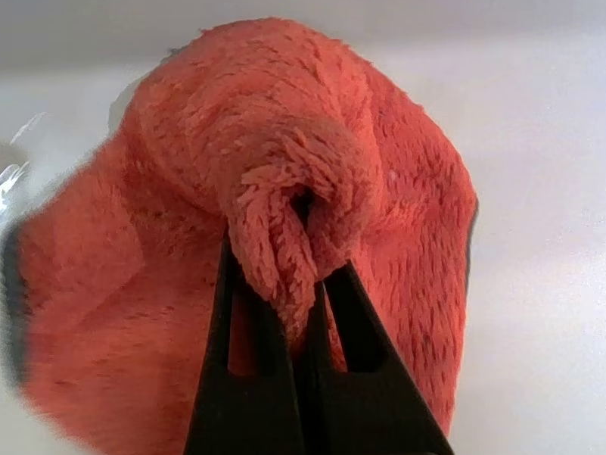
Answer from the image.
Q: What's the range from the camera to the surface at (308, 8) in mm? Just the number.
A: 149
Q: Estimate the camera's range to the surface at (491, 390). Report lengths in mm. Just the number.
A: 163
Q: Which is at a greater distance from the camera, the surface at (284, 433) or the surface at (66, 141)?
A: surface at (66, 141)
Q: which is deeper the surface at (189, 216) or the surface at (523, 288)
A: surface at (523, 288)
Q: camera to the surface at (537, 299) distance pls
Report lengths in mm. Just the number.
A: 166
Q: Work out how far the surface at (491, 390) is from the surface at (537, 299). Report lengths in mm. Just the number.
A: 33
